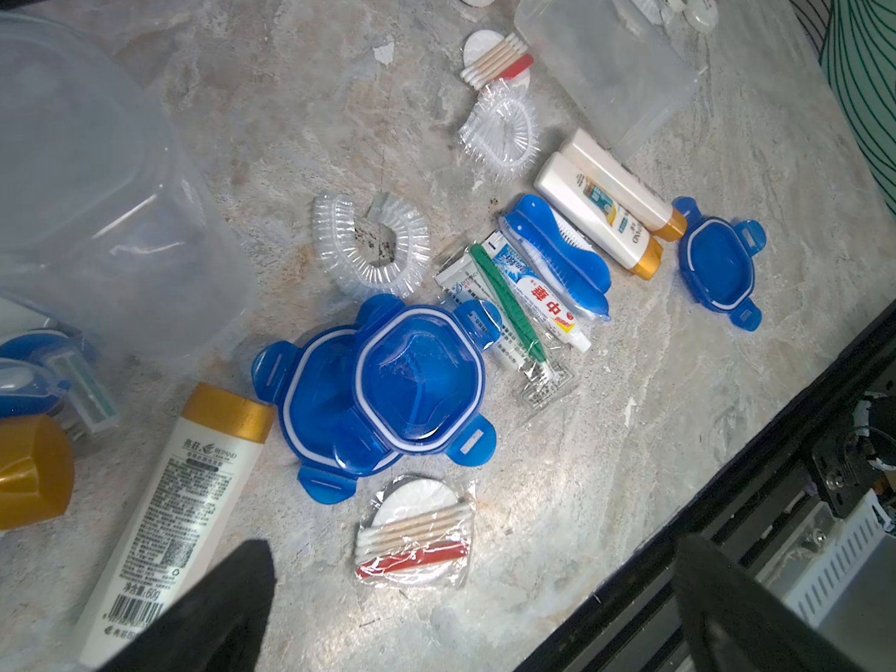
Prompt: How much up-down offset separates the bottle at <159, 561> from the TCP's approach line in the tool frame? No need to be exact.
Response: 9 cm down

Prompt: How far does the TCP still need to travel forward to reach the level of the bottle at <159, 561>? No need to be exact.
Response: 6 cm

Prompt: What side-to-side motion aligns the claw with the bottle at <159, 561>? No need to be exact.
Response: 15 cm left

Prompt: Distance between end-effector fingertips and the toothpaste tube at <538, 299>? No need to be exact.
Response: 22 cm

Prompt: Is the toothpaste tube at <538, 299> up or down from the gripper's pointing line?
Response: down

